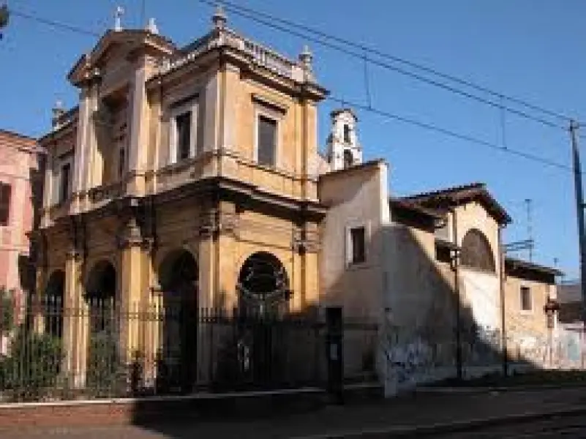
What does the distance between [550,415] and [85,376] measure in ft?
34.6

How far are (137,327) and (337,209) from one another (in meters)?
7.16

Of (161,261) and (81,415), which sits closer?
(81,415)

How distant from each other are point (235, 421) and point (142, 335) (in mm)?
7964

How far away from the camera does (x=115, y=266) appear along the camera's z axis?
25234 millimetres

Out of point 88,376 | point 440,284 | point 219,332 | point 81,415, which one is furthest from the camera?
point 440,284

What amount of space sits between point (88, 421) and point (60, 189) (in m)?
17.1

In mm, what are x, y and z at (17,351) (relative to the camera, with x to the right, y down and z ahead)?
(-5924, 2844, 16625)

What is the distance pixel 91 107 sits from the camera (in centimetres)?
2812

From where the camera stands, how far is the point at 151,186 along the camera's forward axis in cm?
2444

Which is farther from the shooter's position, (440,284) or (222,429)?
(440,284)

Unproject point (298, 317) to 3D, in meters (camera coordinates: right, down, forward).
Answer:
(0.16, 3.02, 23.86)

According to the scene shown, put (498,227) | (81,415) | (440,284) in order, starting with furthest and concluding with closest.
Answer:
(498,227) > (440,284) > (81,415)

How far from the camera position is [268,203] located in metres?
23.1

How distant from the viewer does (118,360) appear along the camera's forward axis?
19234mm

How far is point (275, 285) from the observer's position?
2412 cm

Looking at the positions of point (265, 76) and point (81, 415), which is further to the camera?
point (265, 76)

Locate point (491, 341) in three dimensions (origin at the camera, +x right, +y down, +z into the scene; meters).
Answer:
(7.22, 4.44, 28.11)

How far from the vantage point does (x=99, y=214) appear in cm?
2581

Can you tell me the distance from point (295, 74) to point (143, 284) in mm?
8395

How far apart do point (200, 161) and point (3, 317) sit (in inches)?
275

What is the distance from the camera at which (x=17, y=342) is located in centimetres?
1691

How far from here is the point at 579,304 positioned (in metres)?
47.8
